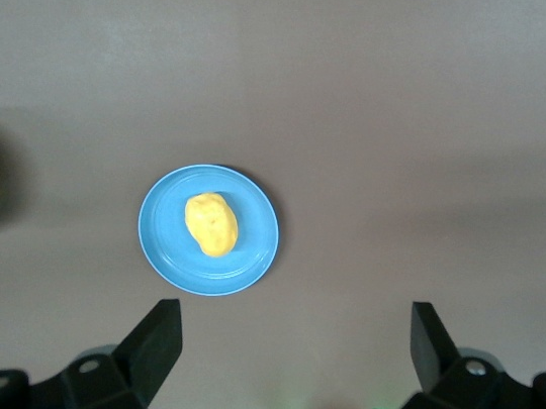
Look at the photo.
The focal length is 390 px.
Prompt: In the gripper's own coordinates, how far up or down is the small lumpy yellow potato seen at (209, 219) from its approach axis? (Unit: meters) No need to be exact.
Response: Down 0.05 m.

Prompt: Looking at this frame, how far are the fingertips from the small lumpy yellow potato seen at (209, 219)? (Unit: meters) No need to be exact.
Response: Approx. 0.38 m.

